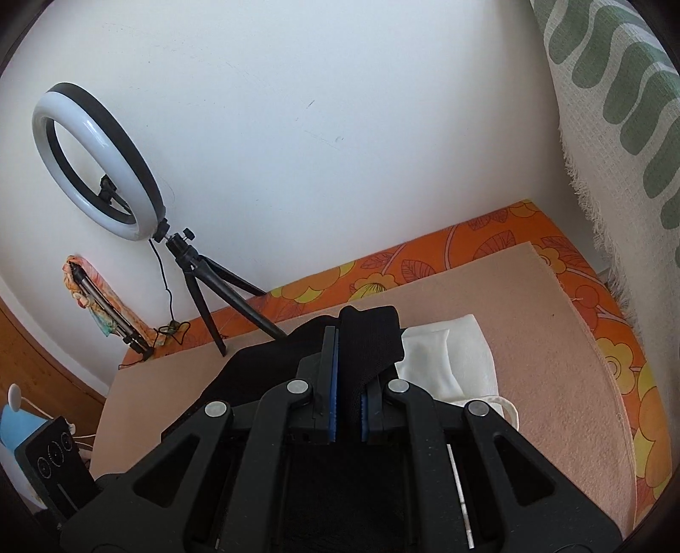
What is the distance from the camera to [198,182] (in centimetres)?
31.9

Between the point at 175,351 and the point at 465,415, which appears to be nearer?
the point at 465,415

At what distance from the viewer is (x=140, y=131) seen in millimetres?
251

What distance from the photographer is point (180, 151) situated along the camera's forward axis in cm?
28.4

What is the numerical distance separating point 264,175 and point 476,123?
28.1 cm

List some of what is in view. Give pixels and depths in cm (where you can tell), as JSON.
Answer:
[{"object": "ring light", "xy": [97, 166]}, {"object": "white cloth", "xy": [446, 362], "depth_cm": 16.8}, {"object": "tripod", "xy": [216, 289], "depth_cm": 31.3}]

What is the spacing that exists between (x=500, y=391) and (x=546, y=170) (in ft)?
1.050

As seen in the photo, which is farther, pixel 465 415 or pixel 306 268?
pixel 306 268

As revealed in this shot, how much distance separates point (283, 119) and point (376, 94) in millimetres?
112

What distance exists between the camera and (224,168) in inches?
12.15

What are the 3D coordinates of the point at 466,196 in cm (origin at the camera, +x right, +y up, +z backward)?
(17.5, 10.1, -32.9)

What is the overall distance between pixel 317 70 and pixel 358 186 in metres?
0.157

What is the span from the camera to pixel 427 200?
338 millimetres

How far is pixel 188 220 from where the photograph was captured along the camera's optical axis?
36.0cm

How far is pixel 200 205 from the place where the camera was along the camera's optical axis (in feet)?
1.126

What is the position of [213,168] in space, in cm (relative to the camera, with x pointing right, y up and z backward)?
(-17.2, 13.5, -30.7)

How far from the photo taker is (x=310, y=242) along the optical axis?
1.281ft

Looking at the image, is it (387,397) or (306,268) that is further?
(306,268)
